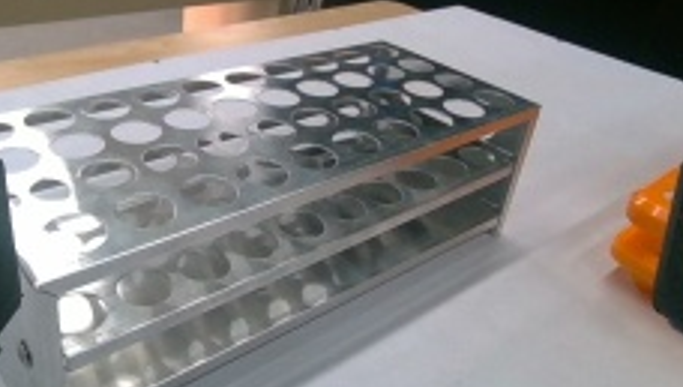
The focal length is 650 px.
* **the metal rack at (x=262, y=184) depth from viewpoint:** 223 millimeters
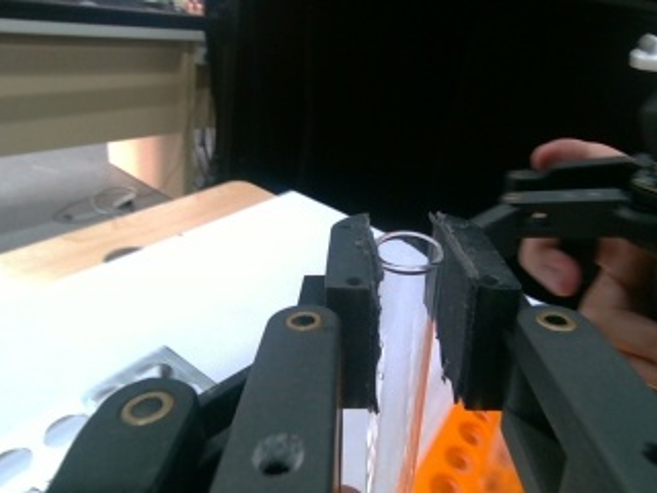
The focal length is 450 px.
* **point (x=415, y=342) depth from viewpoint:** 96 millimeters
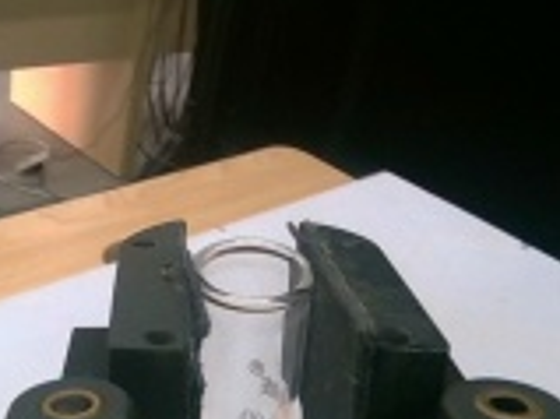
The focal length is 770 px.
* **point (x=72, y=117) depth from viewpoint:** 2072 millimeters
